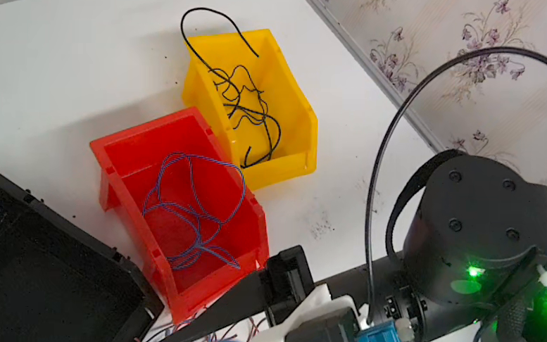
Out of pixel x=273, y=163 and pixel x=538, y=107, closest to the camera is pixel x=273, y=163.
Out of pixel x=373, y=75 and pixel x=118, y=67, closest to the camera is pixel x=118, y=67.
Out of pixel x=184, y=134 and pixel x=355, y=191, closest to the camera is pixel x=184, y=134.
